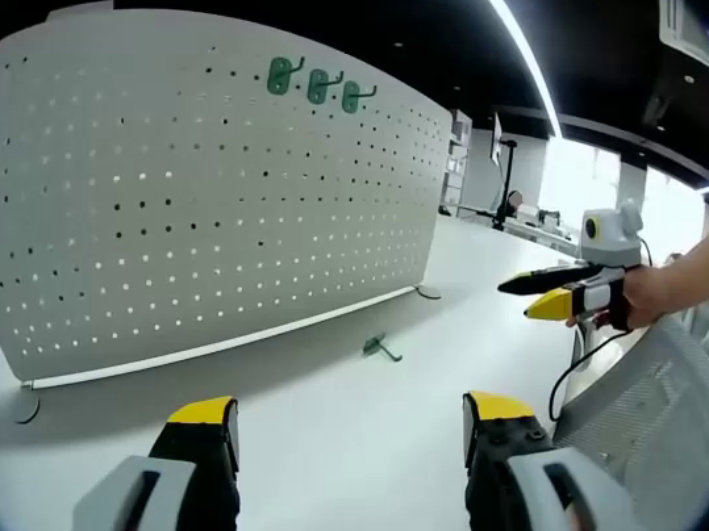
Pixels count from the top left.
Q: Give the depth of the white table located at (358, 409) relative to the camera.
(A) 5 inches (B) 1 inch (C) 10 inches (D) 3 inches
A: C
Q: Give the depth of the large white pegboard located at (187, 199) relative to the camera.
(A) 17 inches (B) 2 inches (C) 9 inches (D) 5 inches
A: C
Q: Give the depth of the loose green hook assembly located at (382, 347) relative to the camera.
(A) 7 inches (B) 14 inches
A: B
Q: Give the depth of the spot at pixel (529, 78) relative to the camera.
(A) 402 inches (B) 104 inches (C) 204 inches (D) 53 inches
A: B
Q: Give the depth of the spot at pixel (305, 346) relative to the camera.
(A) 39 inches (B) 23 inches (C) 67 inches (D) 14 inches
A: D
Q: Give the depth of the spot at pixel (222, 245) relative to the camera.
(A) 18 inches (B) 32 inches (C) 11 inches
A: C
